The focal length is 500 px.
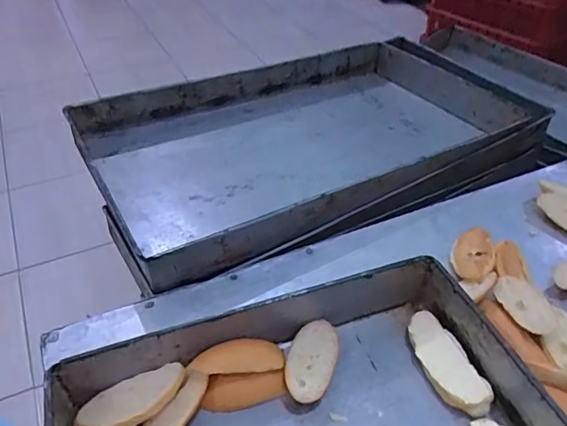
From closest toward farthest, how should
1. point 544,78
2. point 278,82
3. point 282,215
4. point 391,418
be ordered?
1. point 391,418
2. point 282,215
3. point 278,82
4. point 544,78

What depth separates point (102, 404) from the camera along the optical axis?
1.373 feet

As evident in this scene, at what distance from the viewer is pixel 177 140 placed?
0.790 meters

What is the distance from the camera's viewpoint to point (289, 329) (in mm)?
478

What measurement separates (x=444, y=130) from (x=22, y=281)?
4.073 ft

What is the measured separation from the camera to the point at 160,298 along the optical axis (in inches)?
20.99

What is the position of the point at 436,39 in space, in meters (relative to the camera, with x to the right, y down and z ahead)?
(0.471, -0.531, 1.522)

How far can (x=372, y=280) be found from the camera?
47.4 cm

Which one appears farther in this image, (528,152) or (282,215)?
(528,152)

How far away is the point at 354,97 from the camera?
0.930 meters

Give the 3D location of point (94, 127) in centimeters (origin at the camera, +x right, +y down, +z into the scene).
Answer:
(-29.9, -13.5, 78.5)

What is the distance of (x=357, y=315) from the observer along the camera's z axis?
19.75 inches

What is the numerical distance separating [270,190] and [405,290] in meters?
0.278

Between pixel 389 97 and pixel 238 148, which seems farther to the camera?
pixel 389 97

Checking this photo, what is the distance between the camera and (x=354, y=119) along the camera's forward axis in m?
0.867

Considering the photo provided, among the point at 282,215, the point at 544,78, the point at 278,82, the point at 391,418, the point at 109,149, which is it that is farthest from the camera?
the point at 544,78

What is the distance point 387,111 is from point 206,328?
58.5 centimetres

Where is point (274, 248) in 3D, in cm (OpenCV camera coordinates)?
(-1.1, 4.2, 59.6)

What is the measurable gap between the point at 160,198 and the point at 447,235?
14.99 inches

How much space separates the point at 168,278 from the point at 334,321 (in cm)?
18.2

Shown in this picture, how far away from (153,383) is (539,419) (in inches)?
12.41

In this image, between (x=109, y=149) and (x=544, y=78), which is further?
(x=544, y=78)

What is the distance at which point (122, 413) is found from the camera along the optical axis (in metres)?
0.400
